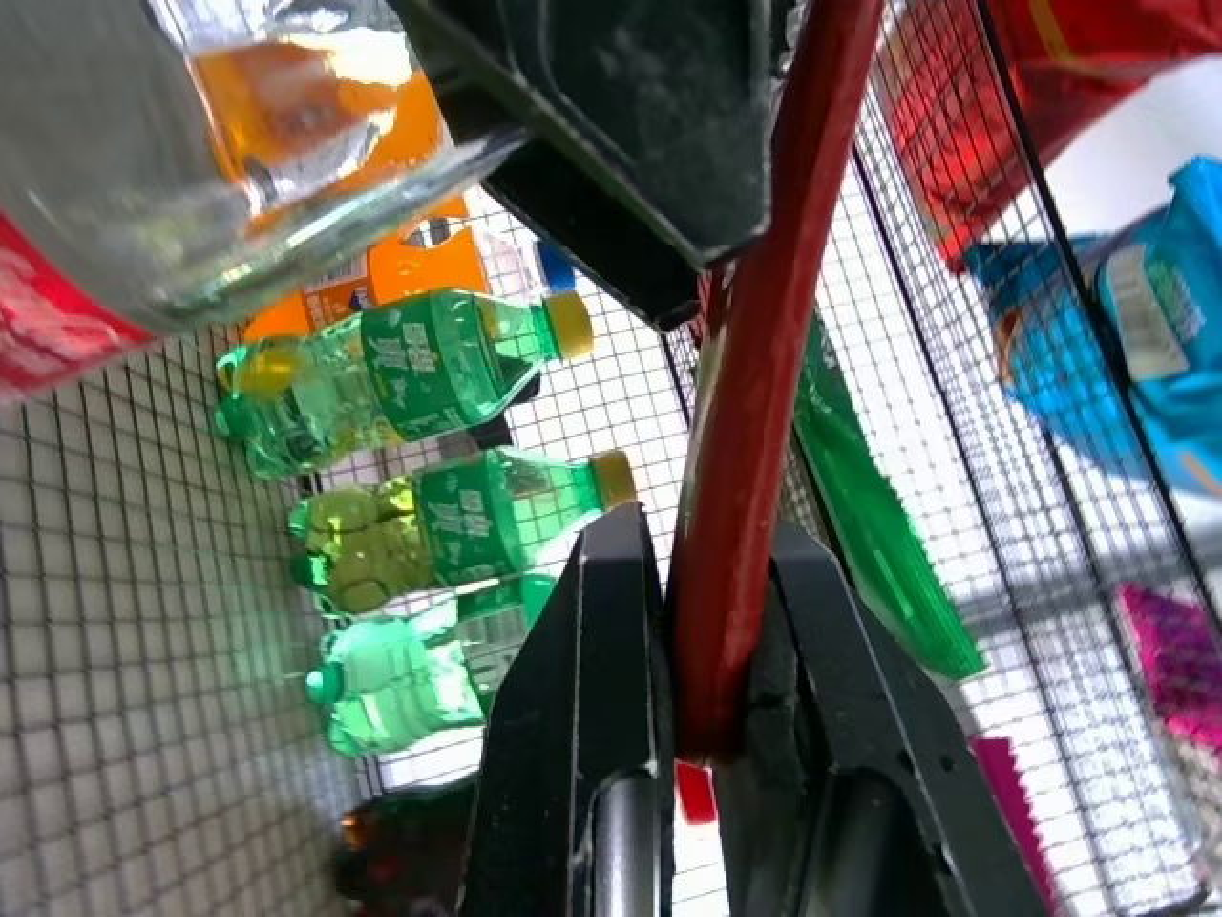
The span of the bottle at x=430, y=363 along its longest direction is 16 centimeters.
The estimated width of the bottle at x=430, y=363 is 6 centimeters.
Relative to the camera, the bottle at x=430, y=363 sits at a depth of 31 centimeters.
